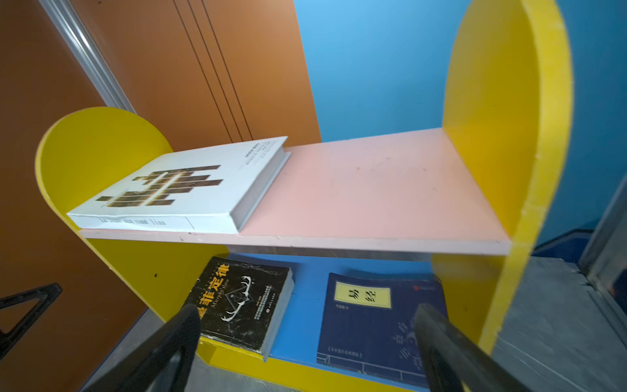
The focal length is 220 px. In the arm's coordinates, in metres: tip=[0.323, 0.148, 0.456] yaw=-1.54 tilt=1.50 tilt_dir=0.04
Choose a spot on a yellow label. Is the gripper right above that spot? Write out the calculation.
Yellow label: pixel (356, 294)
Going straight down, the gripper lands at: (322, 362)
Gap right in the image ≈ 0.028 m
Gap up in the image ≈ 0.183 m
Image right, in the arm's axes = (cos(yaw), sin(yaw)) = (cos(-1.54), sin(-1.54)) = (0.031, -1.000)
Image up, in the arm's axes = (-sin(yaw), cos(yaw)) = (1.000, 0.031)
Move = gap right · image right + gap up · image up = 0.028 · (0.031, -1.000) + 0.183 · (1.000, 0.031) = (0.184, -0.022) m
Goal = tip + move = (0.323, 0.148) + (0.184, -0.022) = (0.507, 0.126) m
Distance to move = √(0.184² + (-0.022)²) = 0.185 m
Lined up (within 0.02 m)? 0.185 ≥ 0.02, so no
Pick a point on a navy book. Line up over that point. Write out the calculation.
Navy book: pixel (366, 343)
Going straight down, the gripper lands at: (322, 362)
Gap right in the image ≈ 0.029 m
Gap up in the image ≈ 0.116 m
Image right, in the arm's axes = (cos(yaw), sin(yaw)) = (cos(-1.54), sin(-1.54)) = (0.031, -1.000)
Image up, in the arm's axes = (-sin(yaw), cos(yaw)) = (1.000, 0.031)
Move = gap right · image right + gap up · image up = 0.029 · (0.031, -1.000) + 0.116 · (1.000, 0.031) = (0.117, -0.025) m
Goal = tip + move = (0.323, 0.148) + (0.117, -0.025) = (0.440, 0.123) m
Distance to move = √(0.117² + (-0.025)²) = 0.120 m
Lined up to begin with (within 0.02 m)? 0.120 ≥ 0.02, so no
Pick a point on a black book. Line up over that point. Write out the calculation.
Black book: pixel (240, 293)
Going straight down, the gripper lands at: (322, 362)
Gap right in the image ≈ -0.198 m
Gap up in the image ≈ 0.229 m
Image right, in the arm's axes = (cos(yaw), sin(yaw)) = (cos(-1.54), sin(-1.54)) = (0.031, -1.000)
Image up, in the arm's axes = (-sin(yaw), cos(yaw)) = (1.000, 0.031)
Move = gap right · image right + gap up · image up = -0.198 · (0.031, -1.000) + 0.229 · (1.000, 0.031) = (0.223, 0.205) m
Goal = tip + move = (0.323, 0.148) + (0.223, 0.205) = (0.546, 0.353) m
Distance to move = √(0.223² + 0.205²) = 0.303 m
Lined up to begin with (within 0.02 m)? 0.303 ≥ 0.02, so no
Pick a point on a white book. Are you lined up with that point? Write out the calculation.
White book: pixel (197, 191)
Going straight down, the gripper lands at: (322, 362)
Gap right in the image ≈ -0.132 m
Gap up in the image ≈ 0.170 m
Image right, in the arm's axes = (cos(yaw), sin(yaw)) = (cos(-1.54), sin(-1.54)) = (0.031, -1.000)
Image up, in the arm's axes = (-sin(yaw), cos(yaw)) = (1.000, 0.031)
Move = gap right · image right + gap up · image up = -0.132 · (0.031, -1.000) + 0.170 · (1.000, 0.031) = (0.166, 0.137) m
Goal = tip + move = (0.323, 0.148) + (0.166, 0.137) = (0.489, 0.285) m
Distance to move = √(0.166² + 0.137²) = 0.215 m
Lined up (within 0.02 m)? 0.215 ≥ 0.02, so no
